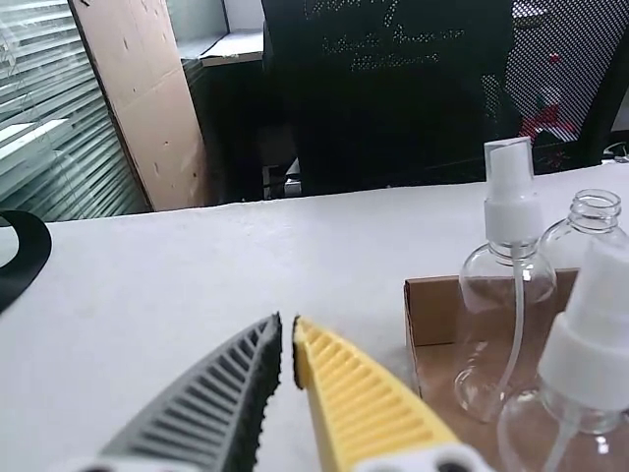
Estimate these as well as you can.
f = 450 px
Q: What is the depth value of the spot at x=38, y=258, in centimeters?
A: 45.8 centimeters.
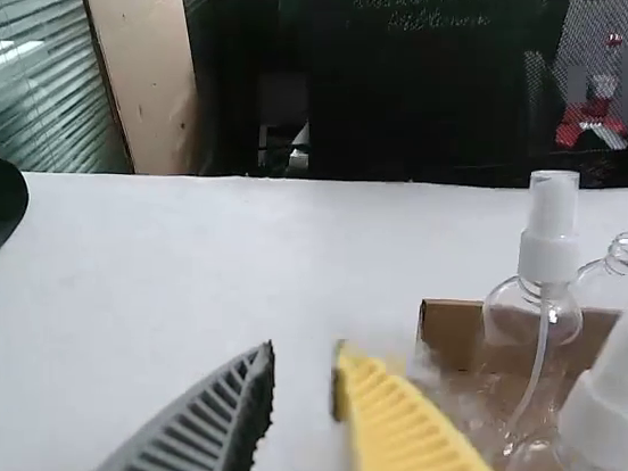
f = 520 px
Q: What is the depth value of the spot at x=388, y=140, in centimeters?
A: 63.2 centimeters.
